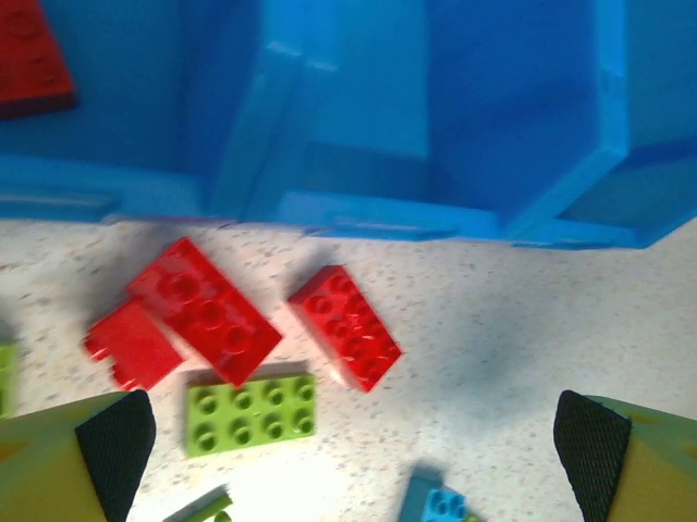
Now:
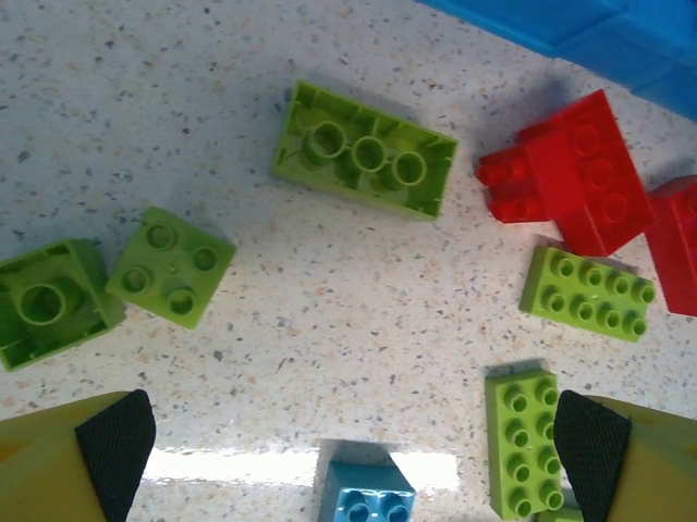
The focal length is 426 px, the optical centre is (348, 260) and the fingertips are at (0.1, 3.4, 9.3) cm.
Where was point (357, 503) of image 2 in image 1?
out of view
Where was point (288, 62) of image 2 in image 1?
out of view
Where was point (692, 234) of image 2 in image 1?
[331, 325]
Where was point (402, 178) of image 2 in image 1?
out of view
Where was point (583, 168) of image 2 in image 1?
[188, 316]
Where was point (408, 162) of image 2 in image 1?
out of view
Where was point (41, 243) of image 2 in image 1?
out of view
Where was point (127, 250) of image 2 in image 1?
out of view
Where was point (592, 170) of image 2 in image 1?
[200, 313]
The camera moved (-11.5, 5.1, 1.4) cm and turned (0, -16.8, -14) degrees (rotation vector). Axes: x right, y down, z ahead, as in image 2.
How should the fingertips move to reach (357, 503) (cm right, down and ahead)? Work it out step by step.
Match in image 1: out of view, so can't triangulate
Estimated depth ~ 15.6 cm
Right of the camera = (x - centre x) * depth / focal length = (357 - 348) * 15.6 / 426 = 0.3 cm
Down from the camera = (y - centre y) * depth / focal length = (503 - 260) * 15.6 / 426 = 8.9 cm
From the fingertips = (right, down, depth) - fingertips = (0.3, 8.9, 15.6) - (0.1, 3.4, 9.3) = (0.2, 5.5, 6.3) cm
Between the fingers? no
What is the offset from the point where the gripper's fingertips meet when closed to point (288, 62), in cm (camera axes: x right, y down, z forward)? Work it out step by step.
Match in image 1: out of view, so can't triangulate
Estimated depth ~ 16.5 cm
Right of the camera = (x - centre x) * depth / focal length = (288 - 348) * 16.5 / 426 = -2.3 cm
Down from the camera = (y - centre y) * depth / focal length = (62 - 260) * 16.5 / 426 = -7.7 cm
From the fingertips = (right, down, depth) - fingertips = (-2.3, -7.7, 16.5) - (0.1, 3.4, 9.3) = (-2.4, -11.1, 7.2) cm
Between the fingers? no
